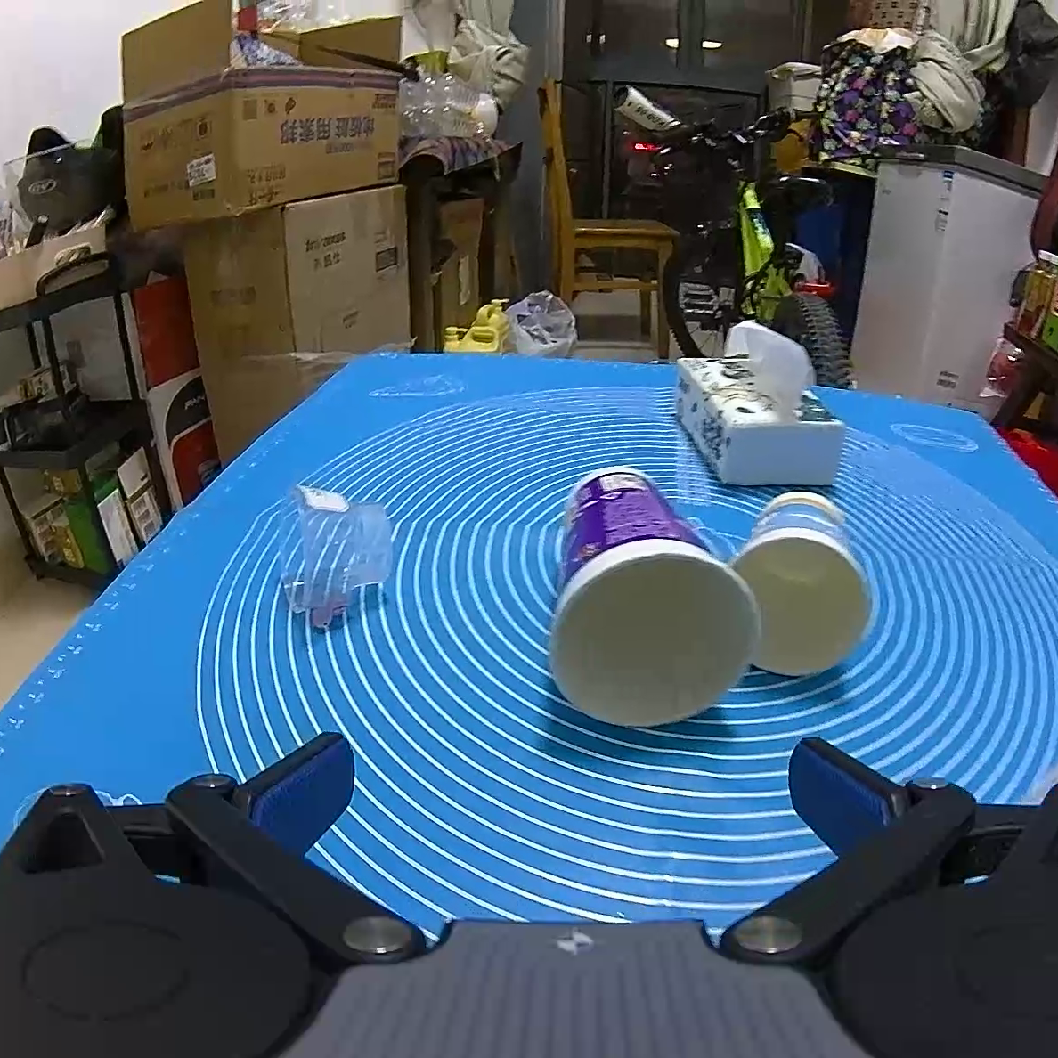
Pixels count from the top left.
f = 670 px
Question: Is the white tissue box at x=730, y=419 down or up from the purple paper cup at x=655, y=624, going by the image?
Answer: up

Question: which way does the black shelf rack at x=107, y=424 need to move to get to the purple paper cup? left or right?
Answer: right

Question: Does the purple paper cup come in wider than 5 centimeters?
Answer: yes

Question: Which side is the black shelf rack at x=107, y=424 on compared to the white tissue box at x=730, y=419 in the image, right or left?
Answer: left

